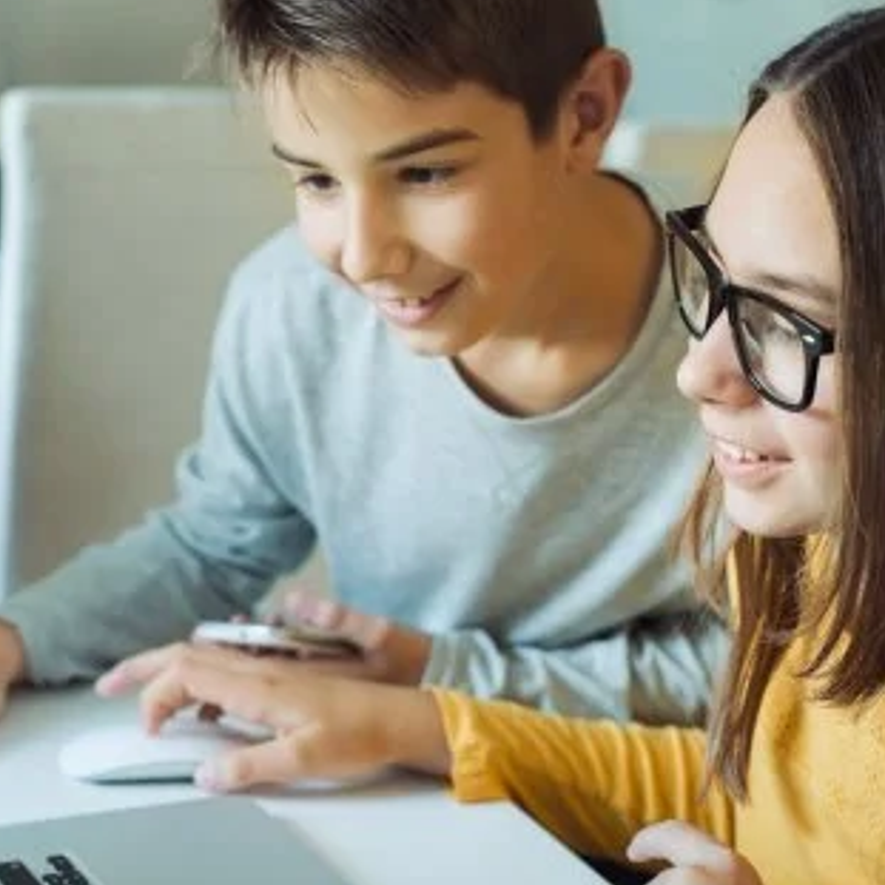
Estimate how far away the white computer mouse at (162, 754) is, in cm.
127.9
